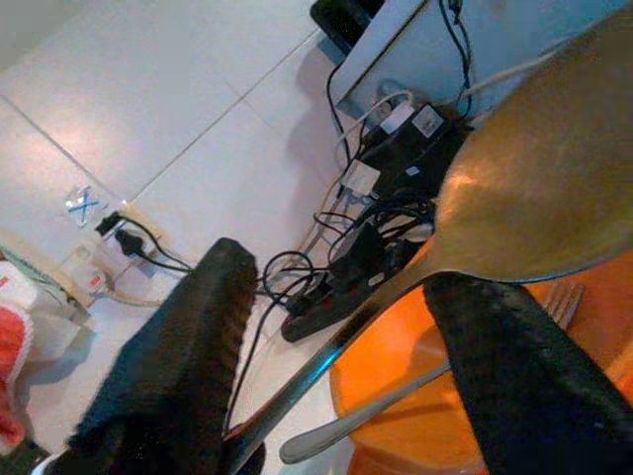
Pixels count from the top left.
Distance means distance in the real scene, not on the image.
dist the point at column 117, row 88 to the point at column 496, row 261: 73.4 cm
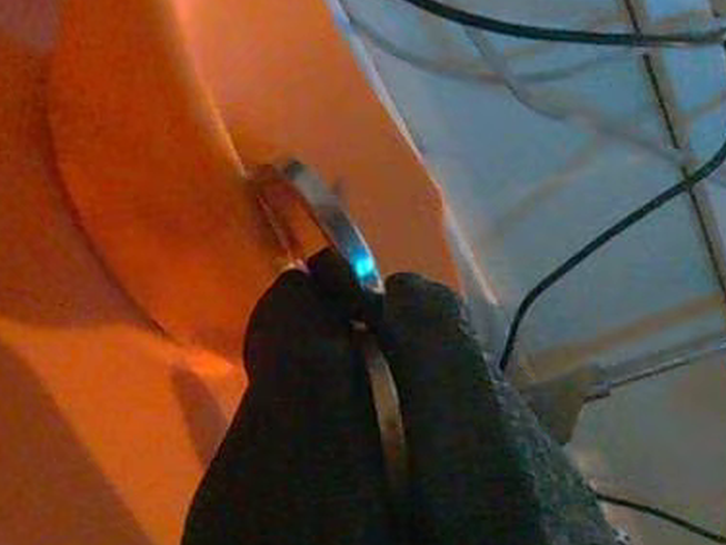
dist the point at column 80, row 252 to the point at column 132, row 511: 5.6 cm
